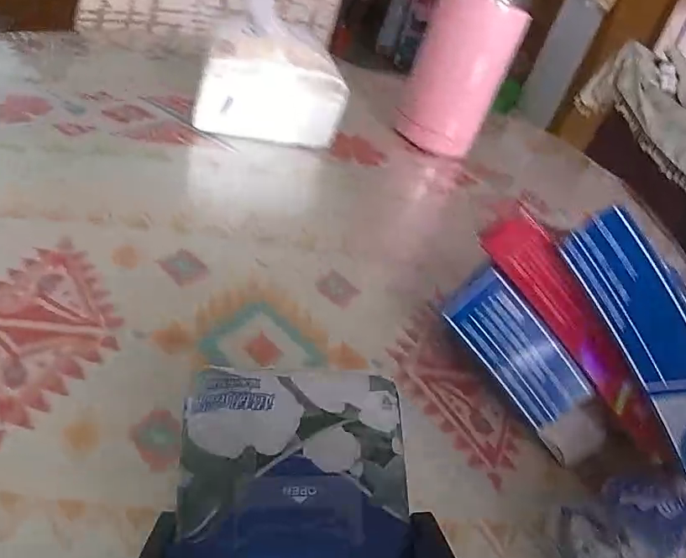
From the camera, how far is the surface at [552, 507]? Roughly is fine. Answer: Its depth is about 185 mm.
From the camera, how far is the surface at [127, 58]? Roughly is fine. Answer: Its depth is about 428 mm.
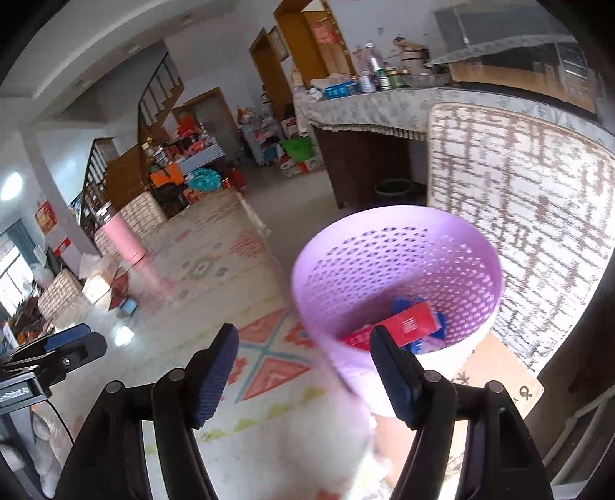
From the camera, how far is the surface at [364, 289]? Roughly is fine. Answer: Its depth is about 351 mm.
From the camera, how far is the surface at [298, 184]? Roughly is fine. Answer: Its depth is about 2638 mm.
